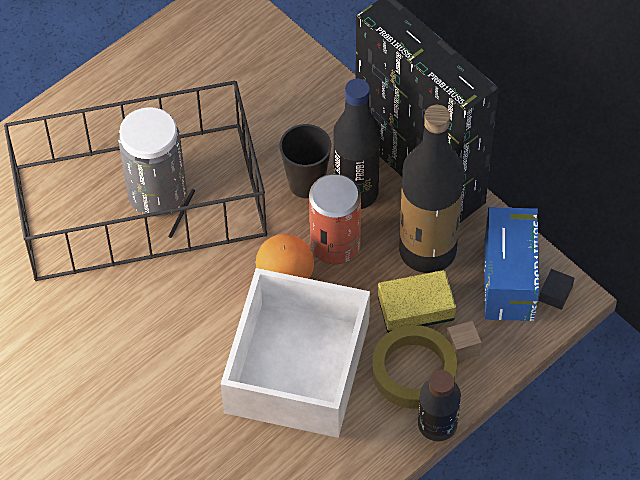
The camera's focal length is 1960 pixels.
Any idea how wide the sponge @ (416, 300) is (centimeters)? Roughly is fine.
Answer: 6
How much length does the cup have (centimeters)? Roughly is fine.
Answer: 10
I'd like to know the width of the cup. (Unit: centimeters) Roughly is fine.
Answer: 6
Could you tell me whether the jar would fit into a gap 13 centimeters wide? True or false?
Answer: True.
The sponge @ (416, 300) — how long is it (centimeters)? Roughly is fine.
Answer: 9
Where along the depth axis is the roll of tape, counting from the camera (centimeters)? Roughly is fine.
Answer: 248
